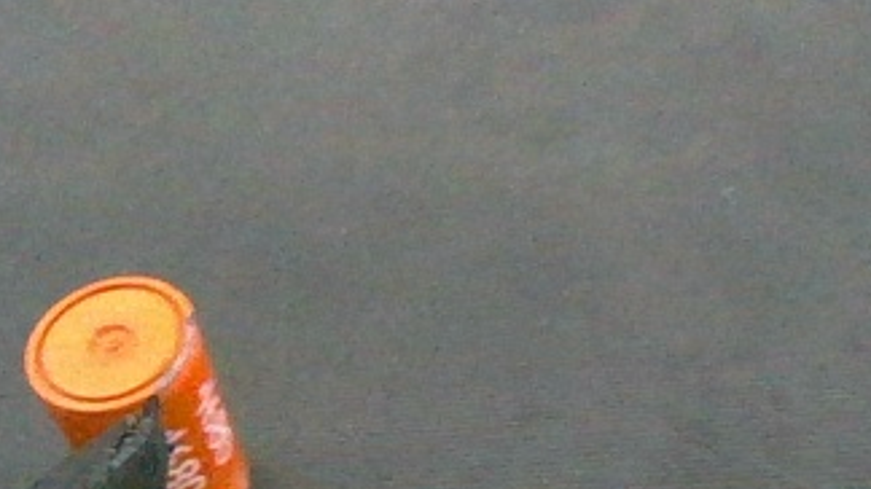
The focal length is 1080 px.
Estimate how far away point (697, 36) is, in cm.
53.3
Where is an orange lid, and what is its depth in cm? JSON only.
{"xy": [108, 345], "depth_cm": 28.6}
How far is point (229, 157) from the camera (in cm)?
46.7
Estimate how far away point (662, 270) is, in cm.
41.1
